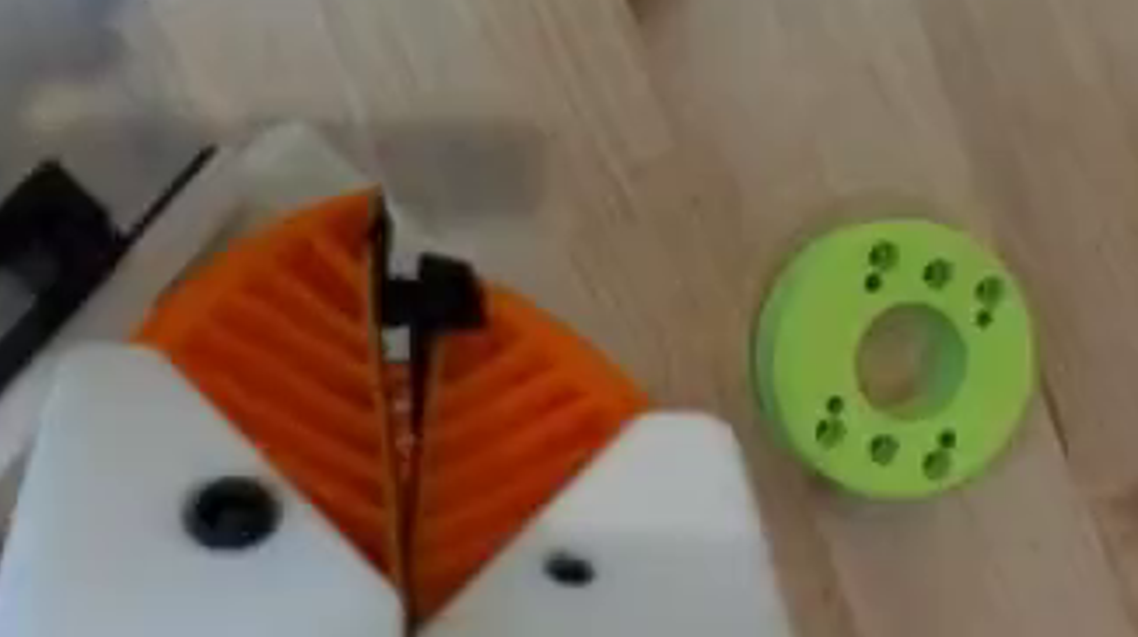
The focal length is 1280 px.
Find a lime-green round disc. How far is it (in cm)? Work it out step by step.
Position in the image: (908, 449)
Edge pixels: (754, 360), (1034, 360)
Apparent span = 1034 - 754 = 280 px
Actual span ≈ 9.1 cm
Distance from the camera = focal length · actual span / apparent span = 1280 · 9.1 / 280 = 41.6 cm
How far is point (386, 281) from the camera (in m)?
0.183
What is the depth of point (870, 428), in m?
0.398
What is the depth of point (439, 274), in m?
0.186
